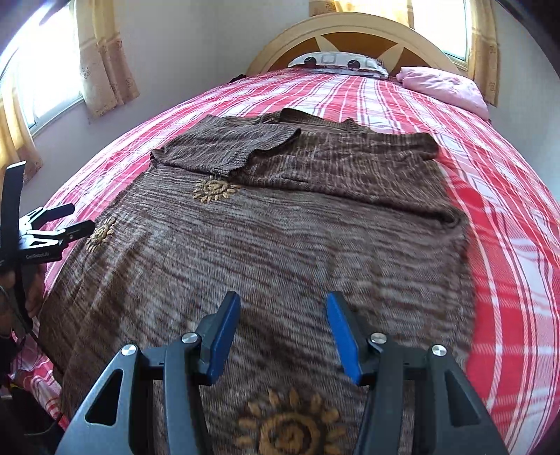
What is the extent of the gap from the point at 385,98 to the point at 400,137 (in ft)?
1.511

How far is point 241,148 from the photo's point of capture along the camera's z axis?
0.239 meters

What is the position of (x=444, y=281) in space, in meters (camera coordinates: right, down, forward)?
(0.106, 0.027, 0.109)

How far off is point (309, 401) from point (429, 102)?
1004 millimetres

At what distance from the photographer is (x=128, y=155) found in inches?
14.70

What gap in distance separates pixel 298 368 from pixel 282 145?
0.248m

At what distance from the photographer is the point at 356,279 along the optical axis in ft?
0.411

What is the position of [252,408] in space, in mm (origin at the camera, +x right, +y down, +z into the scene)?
(-15, 85, 83)

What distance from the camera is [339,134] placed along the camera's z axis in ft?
0.872

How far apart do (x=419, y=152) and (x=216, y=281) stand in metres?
0.271

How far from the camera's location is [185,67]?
1.304m

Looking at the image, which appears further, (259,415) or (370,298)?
(370,298)

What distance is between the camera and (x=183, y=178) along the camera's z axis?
0.246 meters

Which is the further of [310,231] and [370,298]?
[310,231]

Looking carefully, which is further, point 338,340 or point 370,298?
point 370,298

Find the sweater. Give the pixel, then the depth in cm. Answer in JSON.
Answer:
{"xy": [297, 238], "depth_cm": 15.6}

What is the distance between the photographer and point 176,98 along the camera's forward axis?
1387 mm

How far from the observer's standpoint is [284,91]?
24.61 inches
